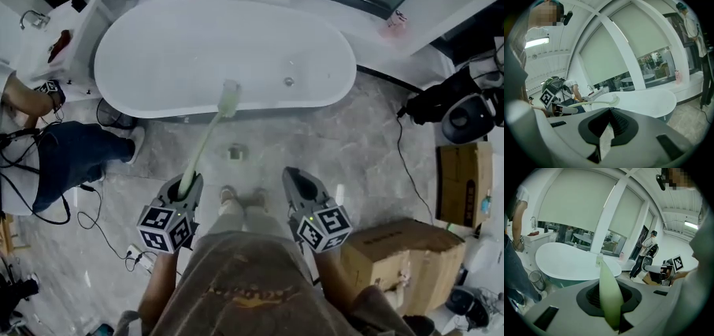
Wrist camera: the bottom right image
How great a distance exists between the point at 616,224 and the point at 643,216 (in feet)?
2.80

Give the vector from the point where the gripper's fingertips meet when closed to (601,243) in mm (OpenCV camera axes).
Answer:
(-151, -239, 903)

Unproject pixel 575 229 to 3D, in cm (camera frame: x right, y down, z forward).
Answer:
(-74.5, -51.5, 92.5)

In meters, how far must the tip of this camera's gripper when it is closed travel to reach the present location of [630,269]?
1.97

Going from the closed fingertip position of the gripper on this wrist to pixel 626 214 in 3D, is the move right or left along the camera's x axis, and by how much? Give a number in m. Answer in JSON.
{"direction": "right", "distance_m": 0.451}

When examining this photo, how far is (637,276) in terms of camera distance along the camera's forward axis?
5.595 ft

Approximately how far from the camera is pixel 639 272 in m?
1.42

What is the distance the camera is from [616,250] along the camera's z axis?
5.310ft

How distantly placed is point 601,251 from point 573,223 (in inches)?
38.32

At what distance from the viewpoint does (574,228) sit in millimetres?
915

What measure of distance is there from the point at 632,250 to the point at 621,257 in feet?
1.27

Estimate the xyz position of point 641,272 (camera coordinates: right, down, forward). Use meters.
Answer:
(1.616, 1.018, 2.080)

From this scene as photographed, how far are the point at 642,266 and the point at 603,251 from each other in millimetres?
1207

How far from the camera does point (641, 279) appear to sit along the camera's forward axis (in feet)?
5.28

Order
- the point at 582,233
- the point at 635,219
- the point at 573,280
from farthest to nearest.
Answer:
the point at 635,219 > the point at 582,233 > the point at 573,280

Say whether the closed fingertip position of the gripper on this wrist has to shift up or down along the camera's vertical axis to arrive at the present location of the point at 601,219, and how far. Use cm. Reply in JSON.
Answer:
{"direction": "up", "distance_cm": 67.5}

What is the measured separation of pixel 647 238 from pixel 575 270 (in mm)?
1972

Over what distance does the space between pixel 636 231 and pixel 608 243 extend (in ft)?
2.83

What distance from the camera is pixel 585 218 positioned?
2.697 feet

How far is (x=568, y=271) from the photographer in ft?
2.31

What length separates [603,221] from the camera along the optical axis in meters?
0.85

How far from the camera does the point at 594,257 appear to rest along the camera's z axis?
3.329 ft

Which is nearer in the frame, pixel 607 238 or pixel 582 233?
pixel 582 233

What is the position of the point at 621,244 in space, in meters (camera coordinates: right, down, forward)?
(0.417, -0.259, 1.575)

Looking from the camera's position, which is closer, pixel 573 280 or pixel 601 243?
pixel 573 280

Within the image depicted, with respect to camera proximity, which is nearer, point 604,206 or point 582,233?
point 604,206

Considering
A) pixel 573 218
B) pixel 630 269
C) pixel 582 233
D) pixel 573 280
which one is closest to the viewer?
pixel 573 280
